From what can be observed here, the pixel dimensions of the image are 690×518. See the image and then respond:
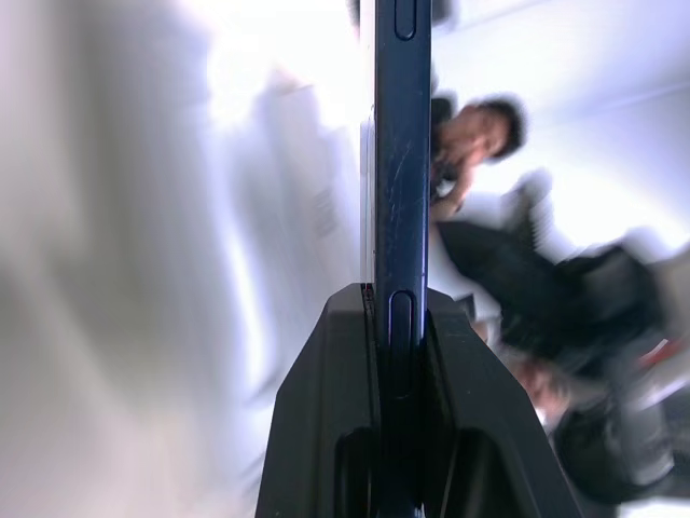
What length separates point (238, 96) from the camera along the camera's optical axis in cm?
19.8

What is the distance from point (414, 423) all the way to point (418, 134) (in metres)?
0.05

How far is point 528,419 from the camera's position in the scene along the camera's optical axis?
60mm

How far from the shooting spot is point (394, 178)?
70mm

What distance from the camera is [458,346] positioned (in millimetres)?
69

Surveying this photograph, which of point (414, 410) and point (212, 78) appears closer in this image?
point (414, 410)

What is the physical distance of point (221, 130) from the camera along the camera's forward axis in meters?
0.18

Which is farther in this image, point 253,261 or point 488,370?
point 253,261

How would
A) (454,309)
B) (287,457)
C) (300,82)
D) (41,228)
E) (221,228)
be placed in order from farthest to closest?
(300,82), (221,228), (41,228), (454,309), (287,457)

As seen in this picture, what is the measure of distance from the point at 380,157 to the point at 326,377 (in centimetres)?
3.6

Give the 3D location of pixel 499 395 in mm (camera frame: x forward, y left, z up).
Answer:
(62, -23, -20)

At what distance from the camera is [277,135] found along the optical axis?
23.3 centimetres

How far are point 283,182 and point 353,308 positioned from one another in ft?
0.54

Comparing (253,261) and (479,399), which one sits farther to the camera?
(253,261)

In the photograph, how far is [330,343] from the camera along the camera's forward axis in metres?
0.07

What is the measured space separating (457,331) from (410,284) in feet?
0.04

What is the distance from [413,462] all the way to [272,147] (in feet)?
0.61

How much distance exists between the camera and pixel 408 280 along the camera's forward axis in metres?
0.07

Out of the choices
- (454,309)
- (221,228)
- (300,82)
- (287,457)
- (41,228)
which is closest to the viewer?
(287,457)

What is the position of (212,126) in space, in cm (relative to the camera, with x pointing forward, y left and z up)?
(17.4, 5.4, 5.5)

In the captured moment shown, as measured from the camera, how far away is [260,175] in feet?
0.68

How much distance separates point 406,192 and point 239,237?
12.5 centimetres

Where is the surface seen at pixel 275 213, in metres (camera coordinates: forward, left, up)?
(0.217, 0.035, 0.024)
